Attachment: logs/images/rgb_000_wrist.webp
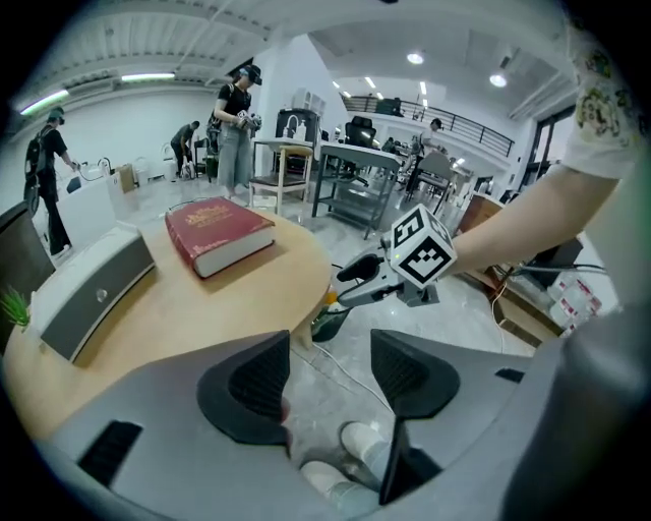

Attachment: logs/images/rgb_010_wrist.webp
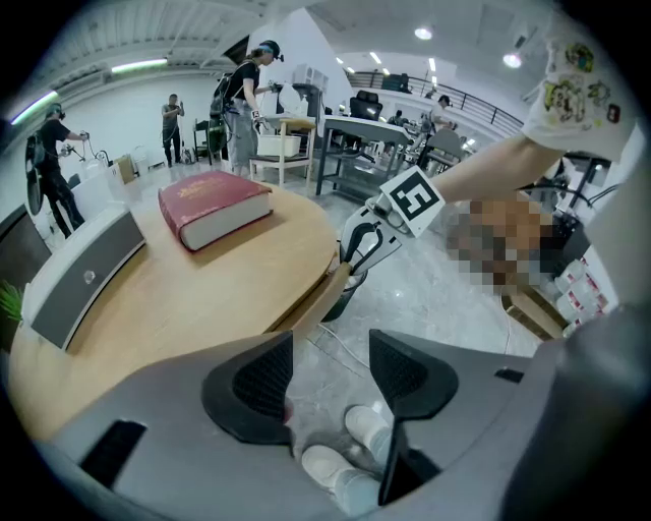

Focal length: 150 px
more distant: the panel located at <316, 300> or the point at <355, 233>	The point at <355, 233>.
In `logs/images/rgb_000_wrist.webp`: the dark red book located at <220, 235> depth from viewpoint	0.24 meters.
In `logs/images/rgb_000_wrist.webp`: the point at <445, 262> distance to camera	0.16 meters.
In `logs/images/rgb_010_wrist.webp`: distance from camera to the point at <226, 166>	1.92 meters.
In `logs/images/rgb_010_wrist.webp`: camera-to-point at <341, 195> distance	1.68 meters.
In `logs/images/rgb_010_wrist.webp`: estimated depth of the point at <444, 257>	1.09 meters.
